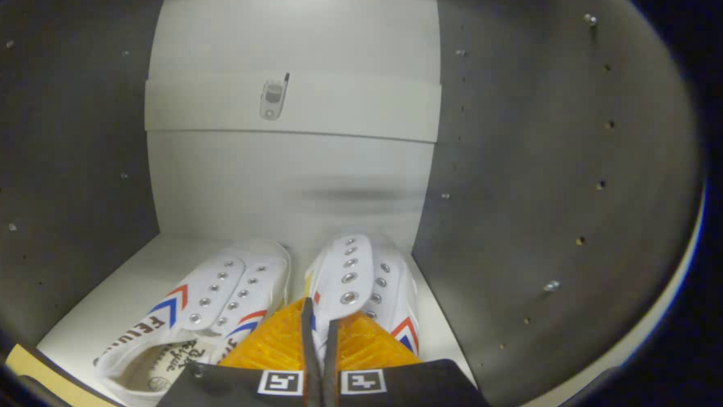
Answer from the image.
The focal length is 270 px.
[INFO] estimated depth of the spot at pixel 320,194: 28 cm.
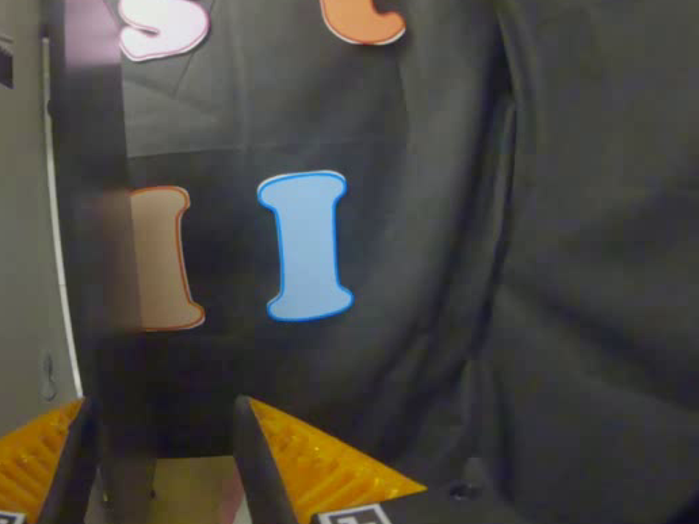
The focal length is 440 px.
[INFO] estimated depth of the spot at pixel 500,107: 67 cm.
